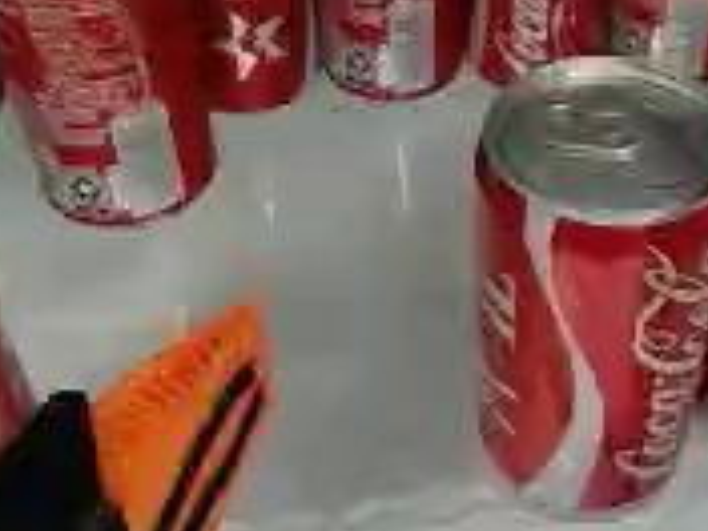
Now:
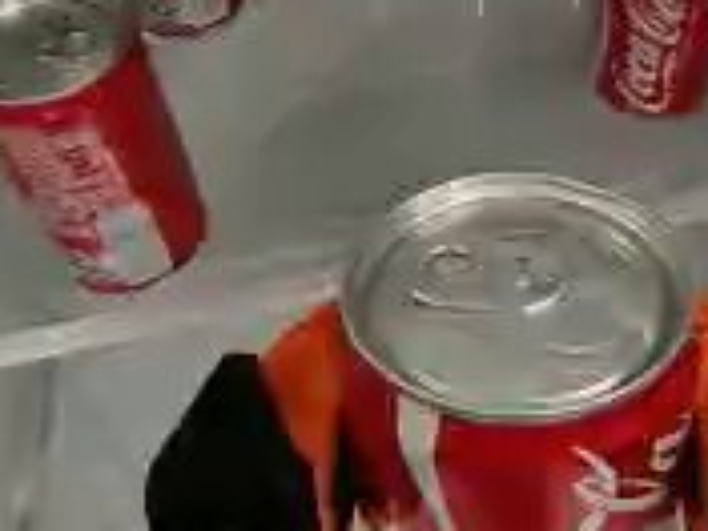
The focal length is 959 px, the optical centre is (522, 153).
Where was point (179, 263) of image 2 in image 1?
out of view
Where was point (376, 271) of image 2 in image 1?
moved
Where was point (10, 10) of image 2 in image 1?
out of view
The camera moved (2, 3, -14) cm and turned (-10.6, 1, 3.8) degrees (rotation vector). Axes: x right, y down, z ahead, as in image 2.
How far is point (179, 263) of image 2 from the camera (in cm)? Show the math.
Match in image 1: out of view, so can't triangulate
Depth ≈ 35.8 cm
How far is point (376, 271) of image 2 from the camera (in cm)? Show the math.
Match in image 1: it moved, so can't triangulate
Depth ≈ 13.0 cm
